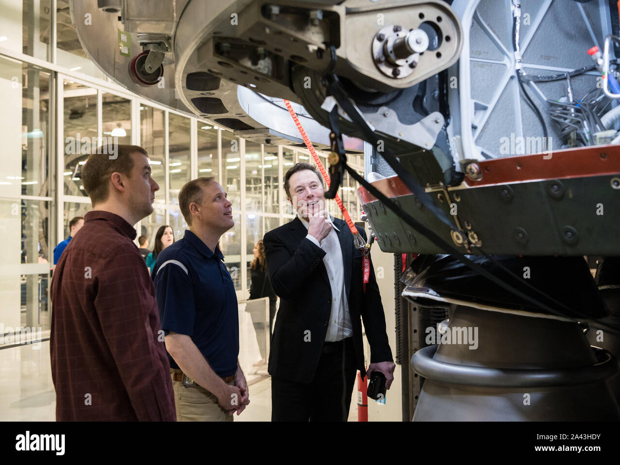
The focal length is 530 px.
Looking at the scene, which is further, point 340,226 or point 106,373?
point 340,226

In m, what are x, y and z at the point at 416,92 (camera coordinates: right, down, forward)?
(0.35, -0.46, 1.76)

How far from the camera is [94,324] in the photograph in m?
1.91

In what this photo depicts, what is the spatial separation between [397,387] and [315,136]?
5.97 feet

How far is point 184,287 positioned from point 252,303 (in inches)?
189

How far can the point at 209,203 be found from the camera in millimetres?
3019

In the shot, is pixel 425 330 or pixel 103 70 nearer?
pixel 103 70

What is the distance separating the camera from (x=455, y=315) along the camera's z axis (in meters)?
2.02

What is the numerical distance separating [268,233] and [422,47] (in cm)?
171

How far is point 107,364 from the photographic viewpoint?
1.93 m

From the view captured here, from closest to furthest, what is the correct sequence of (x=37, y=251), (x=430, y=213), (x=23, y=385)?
(x=430, y=213) → (x=23, y=385) → (x=37, y=251)

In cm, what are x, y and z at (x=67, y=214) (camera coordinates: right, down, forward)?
(-504, -37, 1108)

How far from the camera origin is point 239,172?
1685cm

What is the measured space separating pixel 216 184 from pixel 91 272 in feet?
4.29

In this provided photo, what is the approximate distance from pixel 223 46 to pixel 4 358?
29.4 ft

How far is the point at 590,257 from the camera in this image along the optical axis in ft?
12.0

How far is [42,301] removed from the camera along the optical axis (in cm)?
1051

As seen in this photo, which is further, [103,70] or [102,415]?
[103,70]

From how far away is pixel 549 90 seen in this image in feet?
6.19

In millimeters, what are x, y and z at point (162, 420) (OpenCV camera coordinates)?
(-522, 666, 1890)

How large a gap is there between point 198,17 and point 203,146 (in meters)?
14.3

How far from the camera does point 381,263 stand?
3.91m

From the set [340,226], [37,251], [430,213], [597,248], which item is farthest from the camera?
[37,251]
